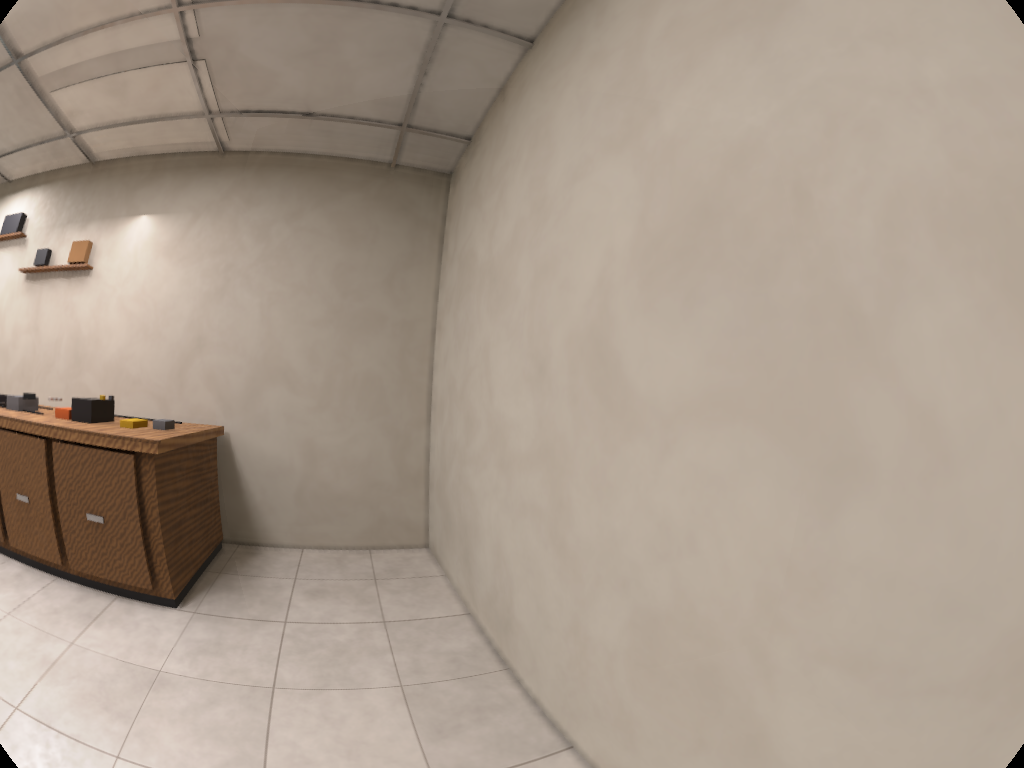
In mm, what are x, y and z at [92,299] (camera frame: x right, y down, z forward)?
(-3221, -649, 1533)

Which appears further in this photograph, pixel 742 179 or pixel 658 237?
pixel 658 237

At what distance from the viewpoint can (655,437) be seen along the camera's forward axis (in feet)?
2.396

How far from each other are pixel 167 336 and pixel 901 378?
334.9 cm

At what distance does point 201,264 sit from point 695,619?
3.235 m

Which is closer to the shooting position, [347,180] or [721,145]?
[721,145]

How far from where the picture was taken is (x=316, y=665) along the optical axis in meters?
1.076

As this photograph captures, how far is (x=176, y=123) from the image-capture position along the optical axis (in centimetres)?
148.2

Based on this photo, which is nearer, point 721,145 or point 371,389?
point 721,145

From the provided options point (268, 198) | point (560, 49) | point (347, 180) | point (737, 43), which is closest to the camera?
point (737, 43)

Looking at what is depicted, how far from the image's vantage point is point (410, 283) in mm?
2649

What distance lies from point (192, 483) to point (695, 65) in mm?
2738

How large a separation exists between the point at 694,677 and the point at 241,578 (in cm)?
228.3

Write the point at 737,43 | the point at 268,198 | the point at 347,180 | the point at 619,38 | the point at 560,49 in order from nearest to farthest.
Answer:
the point at 737,43, the point at 619,38, the point at 560,49, the point at 268,198, the point at 347,180

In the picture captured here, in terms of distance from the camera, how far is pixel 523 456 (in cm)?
127.9

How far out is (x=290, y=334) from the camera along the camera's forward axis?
2281 millimetres

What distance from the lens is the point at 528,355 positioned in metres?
1.293

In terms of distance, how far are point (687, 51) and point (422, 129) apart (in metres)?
2.171

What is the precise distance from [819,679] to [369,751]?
47.05 inches

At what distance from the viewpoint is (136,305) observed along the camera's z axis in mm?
1740

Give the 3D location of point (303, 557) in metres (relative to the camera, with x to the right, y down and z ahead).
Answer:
(-1.408, 1.171, 2.092)

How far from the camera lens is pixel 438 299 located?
2726mm

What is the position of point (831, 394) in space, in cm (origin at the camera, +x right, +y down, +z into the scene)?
(44.9, 1.5, 39.7)
